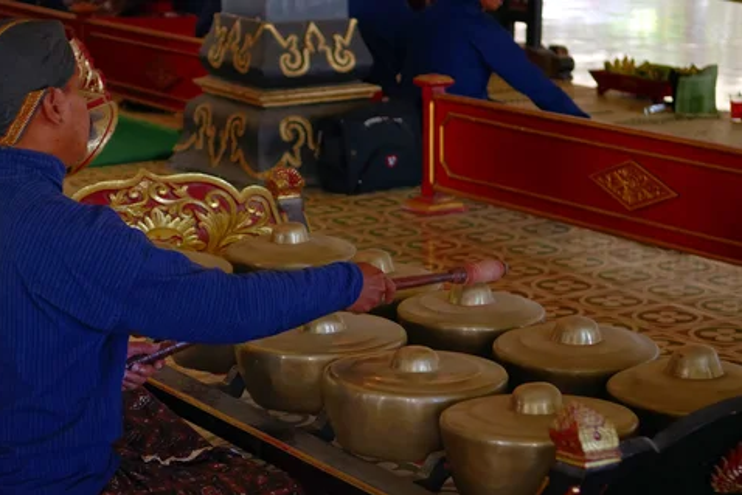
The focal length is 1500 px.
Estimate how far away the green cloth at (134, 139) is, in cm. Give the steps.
Opposite edges: (91, 162), (172, 153)
Physical size ≈ 36.0 cm
Size in pixels = √((172 − 91)² + (162 − 153)²) = 81 px
Depth = focal length × physical size ÷ size in pixels = 1500 × 36.0 ÷ 81 = 666.7 cm
